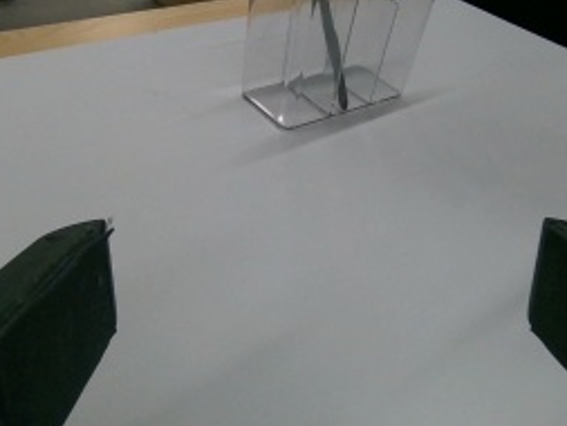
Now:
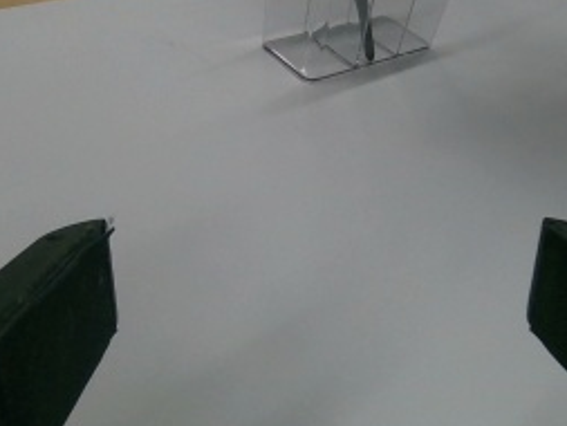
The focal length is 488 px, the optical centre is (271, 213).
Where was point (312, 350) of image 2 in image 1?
[286, 392]
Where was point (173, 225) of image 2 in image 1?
[154, 270]
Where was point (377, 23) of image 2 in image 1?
[350, 73]
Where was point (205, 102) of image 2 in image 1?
[187, 149]
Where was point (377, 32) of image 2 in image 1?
[350, 81]
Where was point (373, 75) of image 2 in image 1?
[347, 122]
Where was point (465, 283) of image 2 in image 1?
[432, 324]
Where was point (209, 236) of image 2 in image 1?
[189, 281]
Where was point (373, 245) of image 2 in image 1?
[345, 288]
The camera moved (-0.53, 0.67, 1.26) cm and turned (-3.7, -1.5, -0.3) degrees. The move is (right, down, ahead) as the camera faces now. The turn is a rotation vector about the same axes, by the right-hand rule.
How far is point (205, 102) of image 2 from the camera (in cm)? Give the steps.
Match in image 1: (187, 149)
Lens distortion: small
With the camera's turn undone = (187, 149) rotated by (3.7, 1.5, 0.3) degrees = (200, 117)
Parallax in y = 117 - 102 = 15 px
Pixels from centre = 117 - 213 = -96 px
Depth = (focal length * move down - pixels from centre * move ahead) / parallax = (488 * 0.67 - (-96) * 1.26) / 15 = (326.96 - (-120.96)) / 15 = 447.92 / 15 = 29.9 cm
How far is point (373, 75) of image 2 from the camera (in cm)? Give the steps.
Match in image 1: (347, 122)
Lens distortion: small
With the camera's turn undone = (347, 122) rotated by (3.7, 1.5, 0.3) degrees = (362, 89)
Parallax in y = 89 - 75 = 14 px
Pixels from centre = 89 - 213 = -124 px
Depth = (focal length * move down - pixels from centre * move ahead) / parallax = (488 * 0.67 - (-124) * 1.26) / 14 = (326.96 - (-156.24)) / 14 = 483.2 / 14 = 34.5 cm
